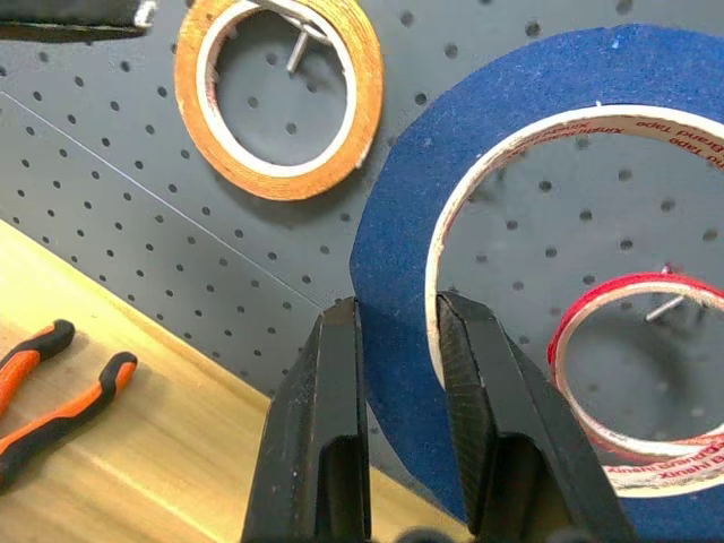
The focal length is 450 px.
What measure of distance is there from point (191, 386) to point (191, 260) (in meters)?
0.08

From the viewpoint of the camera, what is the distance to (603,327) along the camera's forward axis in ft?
0.73

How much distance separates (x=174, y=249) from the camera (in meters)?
0.28

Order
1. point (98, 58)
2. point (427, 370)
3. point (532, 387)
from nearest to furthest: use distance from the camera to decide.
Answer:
point (532, 387)
point (427, 370)
point (98, 58)

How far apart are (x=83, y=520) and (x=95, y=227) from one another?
0.562 feet

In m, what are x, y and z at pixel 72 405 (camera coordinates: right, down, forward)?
(-0.154, 0.072, 0.241)

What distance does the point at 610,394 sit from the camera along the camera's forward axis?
23.7 cm

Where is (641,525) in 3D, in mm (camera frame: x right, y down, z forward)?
(58, 51, 90)

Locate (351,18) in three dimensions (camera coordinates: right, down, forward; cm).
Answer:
(-0.2, -10.5, 18.2)

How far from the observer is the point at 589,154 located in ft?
0.64

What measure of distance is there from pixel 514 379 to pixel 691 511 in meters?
0.06

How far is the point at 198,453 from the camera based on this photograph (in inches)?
10.39

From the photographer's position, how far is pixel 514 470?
63 mm

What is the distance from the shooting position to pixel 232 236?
0.26 meters

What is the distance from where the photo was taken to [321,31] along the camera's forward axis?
7.55 inches

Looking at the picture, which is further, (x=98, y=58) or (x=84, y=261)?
(x=84, y=261)

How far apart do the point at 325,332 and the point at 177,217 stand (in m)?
0.22

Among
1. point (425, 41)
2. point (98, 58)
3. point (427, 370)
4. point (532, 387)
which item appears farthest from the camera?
point (98, 58)

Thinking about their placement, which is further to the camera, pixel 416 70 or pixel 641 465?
pixel 416 70

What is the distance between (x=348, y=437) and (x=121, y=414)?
24.6 centimetres

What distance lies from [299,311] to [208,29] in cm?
15.5

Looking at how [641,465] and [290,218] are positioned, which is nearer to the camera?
[641,465]

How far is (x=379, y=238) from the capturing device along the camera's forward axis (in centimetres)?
9.8
